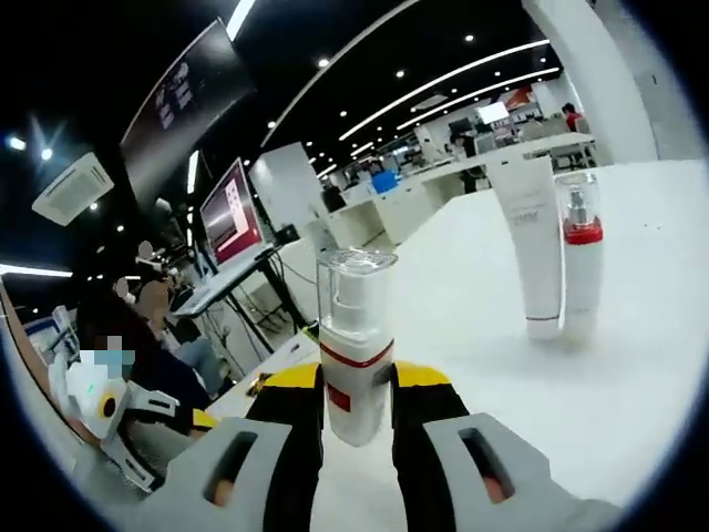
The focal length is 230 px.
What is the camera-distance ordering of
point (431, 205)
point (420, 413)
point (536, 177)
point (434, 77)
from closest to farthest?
point (420, 413), point (536, 177), point (431, 205), point (434, 77)

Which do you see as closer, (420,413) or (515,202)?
(420,413)

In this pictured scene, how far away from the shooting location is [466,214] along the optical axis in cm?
68.9

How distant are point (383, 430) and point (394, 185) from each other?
122.03 inches

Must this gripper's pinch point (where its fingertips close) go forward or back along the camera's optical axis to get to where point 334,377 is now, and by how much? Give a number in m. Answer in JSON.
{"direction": "back", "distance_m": 0.030}

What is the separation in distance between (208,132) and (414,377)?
25.64 inches

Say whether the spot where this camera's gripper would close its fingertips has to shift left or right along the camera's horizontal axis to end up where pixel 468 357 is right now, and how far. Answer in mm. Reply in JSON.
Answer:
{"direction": "right", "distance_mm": 117}

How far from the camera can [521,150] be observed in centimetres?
172.3

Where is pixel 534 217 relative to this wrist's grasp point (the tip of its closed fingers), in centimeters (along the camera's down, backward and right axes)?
(-9.1, -2.2, 13.4)

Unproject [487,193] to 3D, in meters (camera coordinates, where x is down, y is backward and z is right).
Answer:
(-0.272, -0.803, 0.524)

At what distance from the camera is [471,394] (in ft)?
0.608

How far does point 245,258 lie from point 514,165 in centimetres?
55.8

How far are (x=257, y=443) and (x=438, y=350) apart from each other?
263 mm

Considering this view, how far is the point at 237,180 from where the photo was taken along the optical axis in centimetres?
51.6

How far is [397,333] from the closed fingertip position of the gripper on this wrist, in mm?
225

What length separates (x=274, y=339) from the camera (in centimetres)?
206.0

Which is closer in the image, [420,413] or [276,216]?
[420,413]

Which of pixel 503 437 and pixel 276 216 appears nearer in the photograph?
pixel 503 437

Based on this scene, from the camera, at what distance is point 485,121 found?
351.4 centimetres

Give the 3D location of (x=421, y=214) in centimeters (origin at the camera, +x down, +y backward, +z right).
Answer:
(-55.7, -266.2, 76.6)

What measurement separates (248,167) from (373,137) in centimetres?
323.0

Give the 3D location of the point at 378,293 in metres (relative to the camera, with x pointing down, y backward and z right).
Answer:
(0.012, -0.088, 0.008)

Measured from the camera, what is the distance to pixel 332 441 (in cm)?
19.9

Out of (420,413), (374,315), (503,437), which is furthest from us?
(374,315)

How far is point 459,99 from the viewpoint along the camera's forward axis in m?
4.573

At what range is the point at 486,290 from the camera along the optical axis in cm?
31.9

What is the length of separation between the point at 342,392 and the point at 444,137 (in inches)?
262.68
